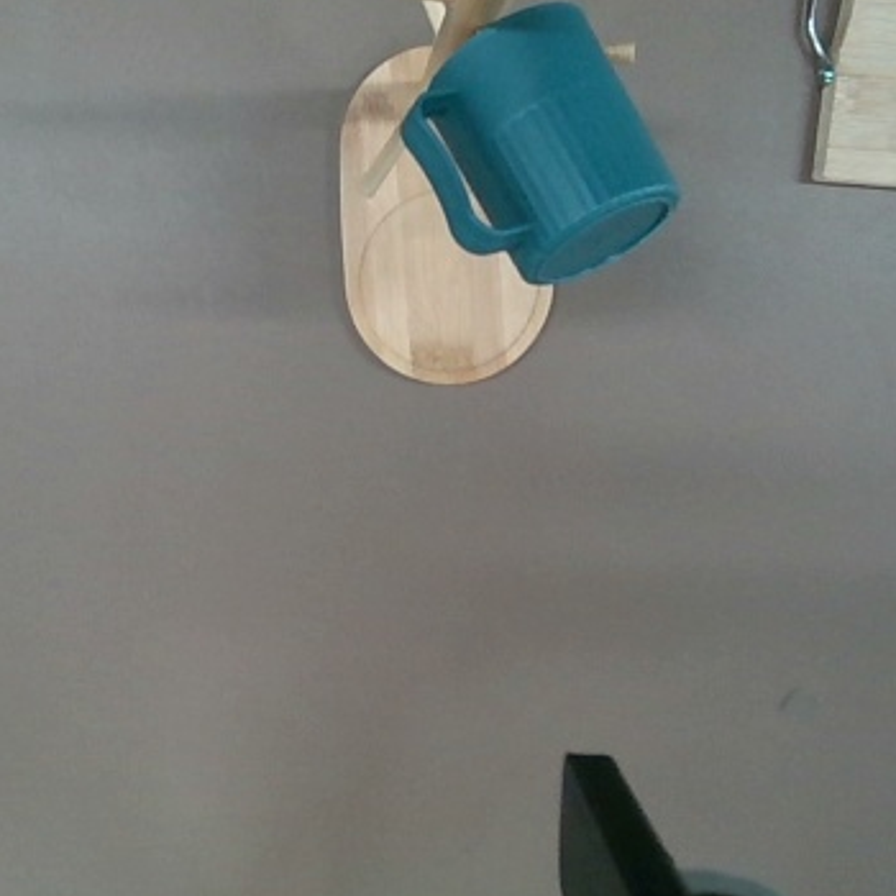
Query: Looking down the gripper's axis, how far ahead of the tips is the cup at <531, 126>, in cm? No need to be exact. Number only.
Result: 27
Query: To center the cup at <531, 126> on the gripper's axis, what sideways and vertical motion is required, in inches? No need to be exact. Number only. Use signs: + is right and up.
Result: [4, 7]
